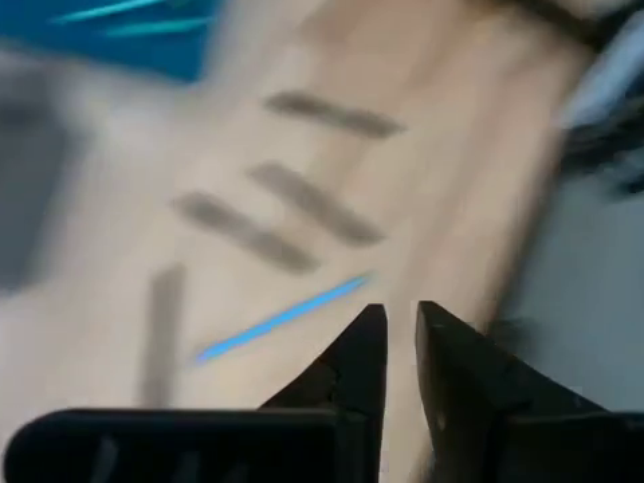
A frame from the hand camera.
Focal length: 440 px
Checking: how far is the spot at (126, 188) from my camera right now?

Looks like 42.5 centimetres.

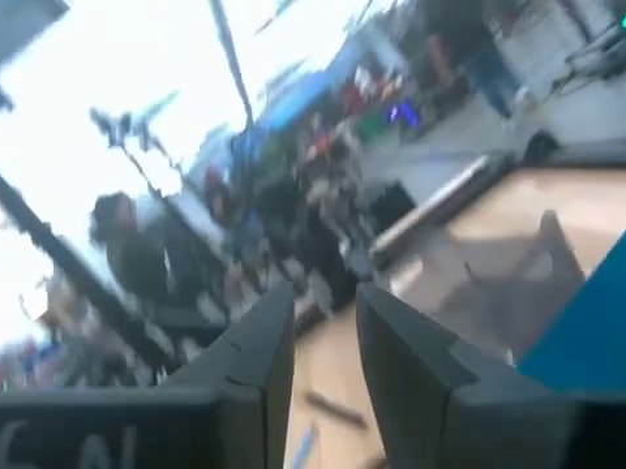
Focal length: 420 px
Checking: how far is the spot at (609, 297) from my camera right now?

Looks like 30.7 centimetres.

